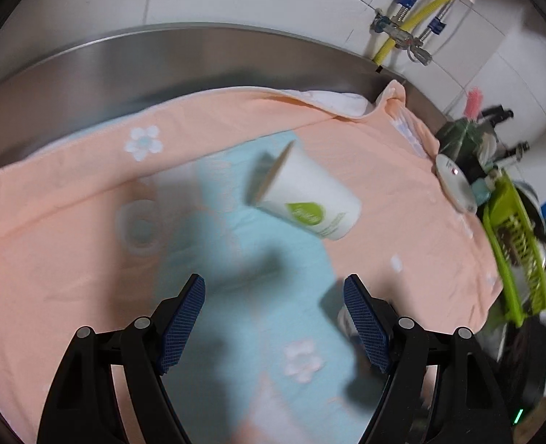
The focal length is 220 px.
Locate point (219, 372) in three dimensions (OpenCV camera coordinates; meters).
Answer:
(-0.040, 0.113, 0.137)

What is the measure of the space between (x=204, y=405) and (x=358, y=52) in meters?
0.561

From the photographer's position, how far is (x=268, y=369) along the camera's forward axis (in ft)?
0.495

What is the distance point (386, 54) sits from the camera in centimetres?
34.0

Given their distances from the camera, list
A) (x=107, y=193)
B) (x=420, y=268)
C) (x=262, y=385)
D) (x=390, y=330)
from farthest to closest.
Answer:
(x=420, y=268) → (x=107, y=193) → (x=262, y=385) → (x=390, y=330)

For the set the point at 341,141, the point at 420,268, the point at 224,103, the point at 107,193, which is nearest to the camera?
the point at 107,193

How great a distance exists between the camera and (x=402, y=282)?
0.785ft

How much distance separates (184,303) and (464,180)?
721 millimetres

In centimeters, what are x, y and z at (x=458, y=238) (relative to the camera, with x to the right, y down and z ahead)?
(38.6, 3.6, 34.9)

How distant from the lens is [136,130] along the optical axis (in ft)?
0.605

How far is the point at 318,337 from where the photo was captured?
17.7 centimetres

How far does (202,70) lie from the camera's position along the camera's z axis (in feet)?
0.685

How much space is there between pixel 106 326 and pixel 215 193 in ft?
0.509

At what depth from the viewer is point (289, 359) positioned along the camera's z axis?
16.0cm

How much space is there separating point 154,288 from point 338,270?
170mm

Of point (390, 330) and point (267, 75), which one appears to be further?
point (267, 75)

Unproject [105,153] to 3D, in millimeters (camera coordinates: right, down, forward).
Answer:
(-162, -66, 165)

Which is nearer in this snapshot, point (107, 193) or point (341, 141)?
point (107, 193)

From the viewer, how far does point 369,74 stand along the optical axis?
1.231 feet

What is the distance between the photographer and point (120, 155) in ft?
0.566

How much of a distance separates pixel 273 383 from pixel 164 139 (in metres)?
0.243

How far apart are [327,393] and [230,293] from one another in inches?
5.00

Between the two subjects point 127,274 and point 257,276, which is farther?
point 257,276
